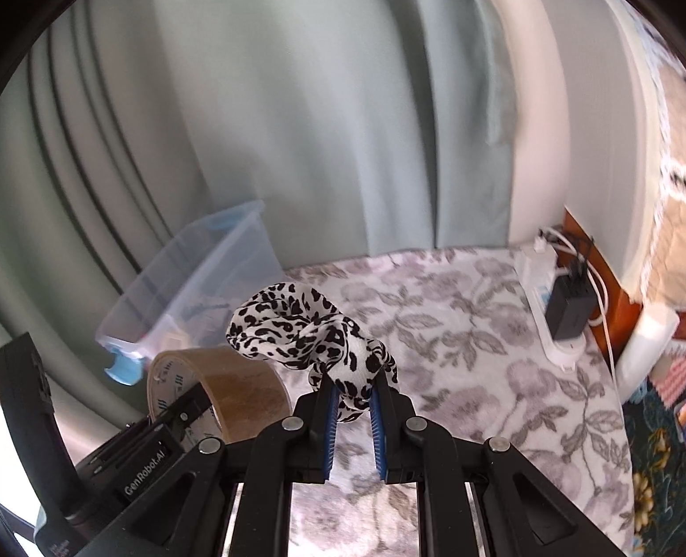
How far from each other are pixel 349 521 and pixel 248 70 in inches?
20.32

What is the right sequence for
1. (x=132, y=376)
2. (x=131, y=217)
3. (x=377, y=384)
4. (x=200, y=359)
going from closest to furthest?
(x=377, y=384) < (x=200, y=359) < (x=132, y=376) < (x=131, y=217)

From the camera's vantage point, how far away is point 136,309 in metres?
0.351

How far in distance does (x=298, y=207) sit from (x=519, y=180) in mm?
335

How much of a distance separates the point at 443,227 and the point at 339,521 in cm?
39.1

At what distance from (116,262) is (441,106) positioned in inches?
21.68

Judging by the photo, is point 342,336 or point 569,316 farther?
point 569,316

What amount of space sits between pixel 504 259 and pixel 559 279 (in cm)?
16.4

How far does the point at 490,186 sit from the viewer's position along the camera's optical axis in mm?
325

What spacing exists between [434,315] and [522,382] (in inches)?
5.43

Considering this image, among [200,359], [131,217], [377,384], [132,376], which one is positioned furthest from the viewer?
[131,217]

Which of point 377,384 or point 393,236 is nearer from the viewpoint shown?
point 377,384

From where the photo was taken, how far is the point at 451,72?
0.724 feet

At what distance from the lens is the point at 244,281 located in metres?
0.363

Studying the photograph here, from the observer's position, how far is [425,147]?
12.25 inches

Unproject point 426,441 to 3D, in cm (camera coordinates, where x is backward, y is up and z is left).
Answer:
(-6.5, -4.6, -2.4)

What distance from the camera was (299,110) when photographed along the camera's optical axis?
30.6cm

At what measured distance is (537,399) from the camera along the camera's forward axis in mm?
200

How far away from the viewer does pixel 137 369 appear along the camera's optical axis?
0.816 feet

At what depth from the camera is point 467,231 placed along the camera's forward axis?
380 mm

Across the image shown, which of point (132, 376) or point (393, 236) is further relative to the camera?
point (393, 236)

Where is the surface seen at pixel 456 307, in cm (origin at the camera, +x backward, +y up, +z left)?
(-32.0, -3.5, -14.2)

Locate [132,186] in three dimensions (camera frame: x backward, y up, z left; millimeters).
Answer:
(-360, 172, 375)
